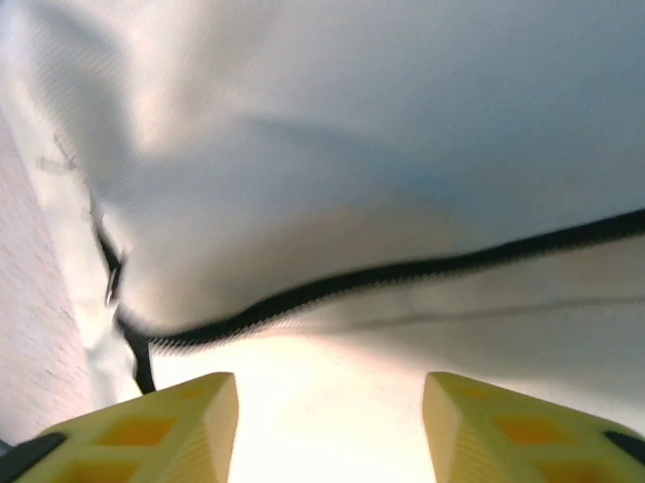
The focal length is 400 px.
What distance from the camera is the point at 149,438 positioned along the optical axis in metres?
0.073

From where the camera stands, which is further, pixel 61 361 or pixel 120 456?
pixel 61 361

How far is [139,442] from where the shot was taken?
0.236ft

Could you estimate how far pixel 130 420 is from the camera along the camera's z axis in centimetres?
7.2

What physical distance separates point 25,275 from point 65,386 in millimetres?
93

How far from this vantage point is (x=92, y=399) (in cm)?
29.1

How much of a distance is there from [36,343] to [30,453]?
1.042ft

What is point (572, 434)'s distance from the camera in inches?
2.47

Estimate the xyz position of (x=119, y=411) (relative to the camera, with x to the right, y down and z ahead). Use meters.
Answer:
(-0.038, 0.031, 0.073)

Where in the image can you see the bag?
(353, 151)

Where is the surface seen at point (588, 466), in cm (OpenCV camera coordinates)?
(4.0, 3.3, 5.9)

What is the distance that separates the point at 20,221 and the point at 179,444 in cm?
32.3

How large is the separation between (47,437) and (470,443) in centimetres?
7.0

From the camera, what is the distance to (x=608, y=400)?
0.153 meters

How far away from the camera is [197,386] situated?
8.4 cm

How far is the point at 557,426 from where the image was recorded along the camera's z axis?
0.217 ft

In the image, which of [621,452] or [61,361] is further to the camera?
[61,361]

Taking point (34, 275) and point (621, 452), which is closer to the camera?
point (621, 452)
